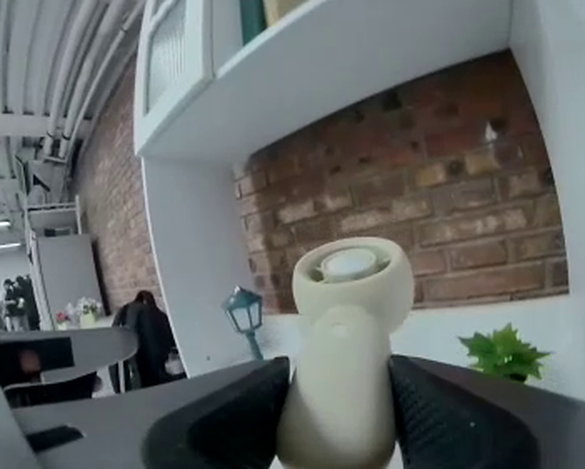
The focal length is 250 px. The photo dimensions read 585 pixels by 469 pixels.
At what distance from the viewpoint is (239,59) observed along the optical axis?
0.316 meters

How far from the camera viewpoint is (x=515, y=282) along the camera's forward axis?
1.202ft

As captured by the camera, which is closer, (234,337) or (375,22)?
(375,22)

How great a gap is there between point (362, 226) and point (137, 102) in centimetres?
60.3

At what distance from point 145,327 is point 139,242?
0.833 meters

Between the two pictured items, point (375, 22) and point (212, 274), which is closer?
point (375, 22)

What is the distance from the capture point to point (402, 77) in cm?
39.0

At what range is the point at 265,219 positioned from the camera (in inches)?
29.73

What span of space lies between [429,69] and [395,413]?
50.2cm

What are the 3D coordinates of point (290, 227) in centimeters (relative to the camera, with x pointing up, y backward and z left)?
(1.9, -69.9, 0.5)

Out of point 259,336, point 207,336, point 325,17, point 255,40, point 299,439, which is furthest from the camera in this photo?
point 259,336

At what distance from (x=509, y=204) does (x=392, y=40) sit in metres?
0.356

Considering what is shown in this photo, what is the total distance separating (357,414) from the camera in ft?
0.244

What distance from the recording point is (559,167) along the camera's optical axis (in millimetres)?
227

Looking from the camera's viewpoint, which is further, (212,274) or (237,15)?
(212,274)

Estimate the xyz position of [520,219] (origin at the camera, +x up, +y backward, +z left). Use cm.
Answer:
(3.1, -35.4, -42.1)

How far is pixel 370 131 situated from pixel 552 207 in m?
0.410

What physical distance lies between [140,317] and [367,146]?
2.967 feet

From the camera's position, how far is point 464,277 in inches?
17.01

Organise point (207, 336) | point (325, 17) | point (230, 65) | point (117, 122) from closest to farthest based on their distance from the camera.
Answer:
point (325, 17), point (230, 65), point (207, 336), point (117, 122)

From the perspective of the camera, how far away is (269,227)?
29.55 inches

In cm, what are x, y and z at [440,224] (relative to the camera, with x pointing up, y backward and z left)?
(2.2, -45.4, -29.8)

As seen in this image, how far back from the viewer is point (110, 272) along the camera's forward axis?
207.9 centimetres
